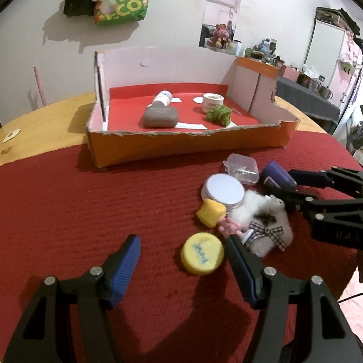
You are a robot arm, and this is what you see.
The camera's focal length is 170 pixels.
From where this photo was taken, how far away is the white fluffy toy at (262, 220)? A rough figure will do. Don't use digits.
thirteen centimetres
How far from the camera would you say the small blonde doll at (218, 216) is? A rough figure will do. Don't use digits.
thirteen centimetres
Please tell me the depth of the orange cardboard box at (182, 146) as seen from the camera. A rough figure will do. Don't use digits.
seventeen centimetres
